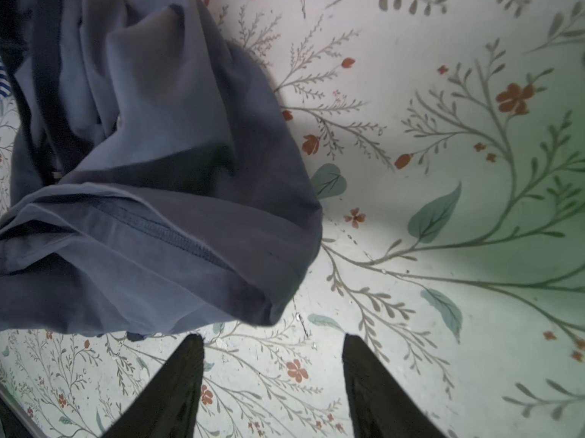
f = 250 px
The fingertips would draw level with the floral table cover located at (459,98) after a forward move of 0.07 metres.
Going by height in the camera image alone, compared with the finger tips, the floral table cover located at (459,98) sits higher.
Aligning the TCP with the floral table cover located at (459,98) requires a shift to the right.
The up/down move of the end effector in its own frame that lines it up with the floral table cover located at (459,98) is 0.08 metres up.
